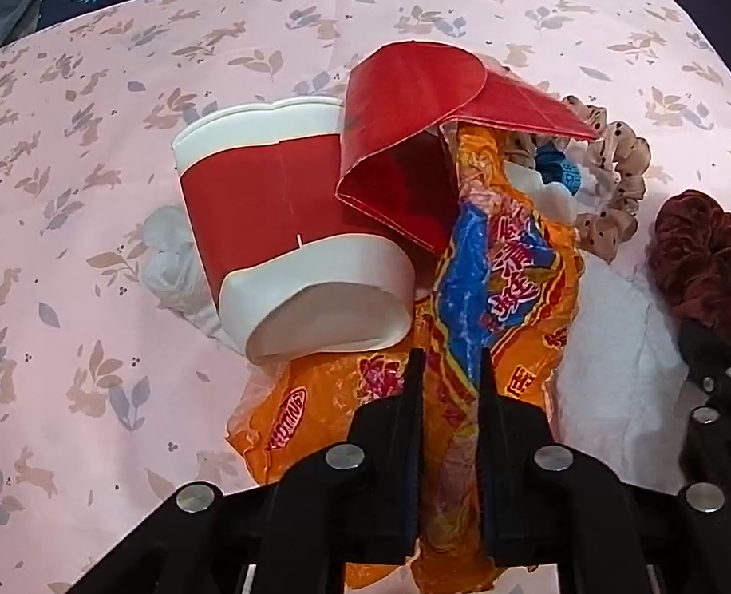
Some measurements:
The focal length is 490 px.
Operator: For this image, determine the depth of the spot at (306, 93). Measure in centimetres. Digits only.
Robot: 25.3
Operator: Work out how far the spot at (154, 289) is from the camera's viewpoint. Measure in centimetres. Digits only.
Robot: 18.3
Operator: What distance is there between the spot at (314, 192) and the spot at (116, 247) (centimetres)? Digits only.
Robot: 13.4
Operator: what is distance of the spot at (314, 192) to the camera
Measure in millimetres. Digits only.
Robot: 140
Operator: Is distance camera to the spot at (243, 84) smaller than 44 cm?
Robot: yes
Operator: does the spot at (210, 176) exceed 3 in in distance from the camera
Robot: yes
